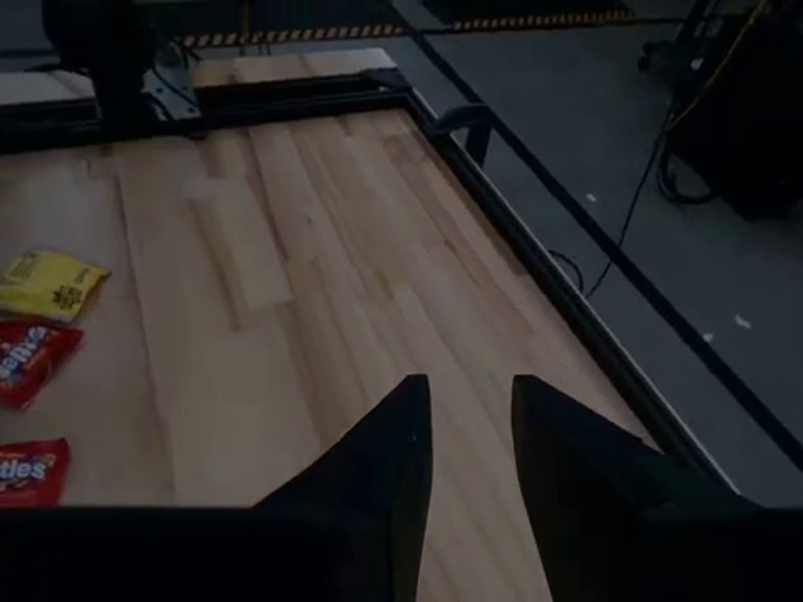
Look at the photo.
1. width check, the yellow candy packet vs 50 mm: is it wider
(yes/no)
yes
